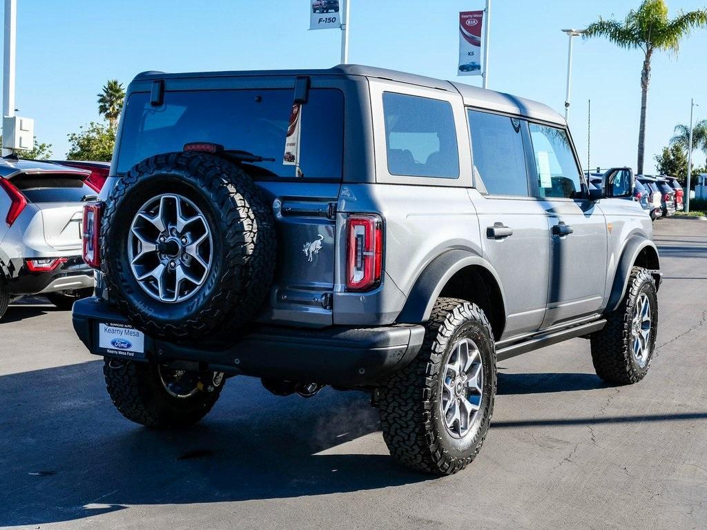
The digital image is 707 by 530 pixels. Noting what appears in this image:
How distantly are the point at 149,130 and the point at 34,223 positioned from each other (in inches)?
183

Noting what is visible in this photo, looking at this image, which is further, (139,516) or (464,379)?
(464,379)

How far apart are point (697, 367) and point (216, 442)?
4.41 metres

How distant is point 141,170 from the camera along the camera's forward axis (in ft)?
13.9

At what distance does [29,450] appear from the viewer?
16.0 feet

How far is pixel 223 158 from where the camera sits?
446cm

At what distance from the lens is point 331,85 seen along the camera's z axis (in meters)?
4.33

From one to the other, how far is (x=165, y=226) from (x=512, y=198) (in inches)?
87.6

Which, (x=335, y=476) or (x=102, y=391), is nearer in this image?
(x=335, y=476)

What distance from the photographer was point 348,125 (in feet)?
14.0

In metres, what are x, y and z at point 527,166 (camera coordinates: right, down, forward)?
(1.13, -0.64, 5.74)

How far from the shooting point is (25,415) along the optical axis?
5.63 m

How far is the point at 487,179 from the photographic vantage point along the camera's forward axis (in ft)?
17.1

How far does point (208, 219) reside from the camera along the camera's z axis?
410cm

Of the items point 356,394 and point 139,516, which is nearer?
point 139,516

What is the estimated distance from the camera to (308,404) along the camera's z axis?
6.07m

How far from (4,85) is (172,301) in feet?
53.1

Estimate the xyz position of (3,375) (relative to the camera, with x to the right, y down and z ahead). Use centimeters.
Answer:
(-268, 84, 677)

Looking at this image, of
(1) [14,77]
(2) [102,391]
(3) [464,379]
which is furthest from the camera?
(1) [14,77]

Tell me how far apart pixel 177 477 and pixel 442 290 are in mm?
1771

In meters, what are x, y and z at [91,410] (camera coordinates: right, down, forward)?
(-1.72, 0.96, 5.80)

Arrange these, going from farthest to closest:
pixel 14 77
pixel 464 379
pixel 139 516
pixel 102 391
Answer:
pixel 14 77
pixel 102 391
pixel 464 379
pixel 139 516

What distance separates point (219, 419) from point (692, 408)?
10.5ft
